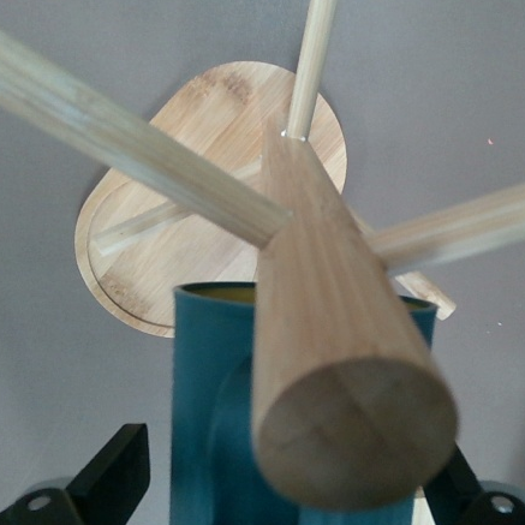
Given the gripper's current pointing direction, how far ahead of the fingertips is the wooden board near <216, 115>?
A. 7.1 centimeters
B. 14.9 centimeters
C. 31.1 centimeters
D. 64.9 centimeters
B

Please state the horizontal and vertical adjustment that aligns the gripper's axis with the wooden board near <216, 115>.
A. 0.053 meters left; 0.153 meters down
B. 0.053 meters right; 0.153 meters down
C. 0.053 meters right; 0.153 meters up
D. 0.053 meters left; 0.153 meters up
D

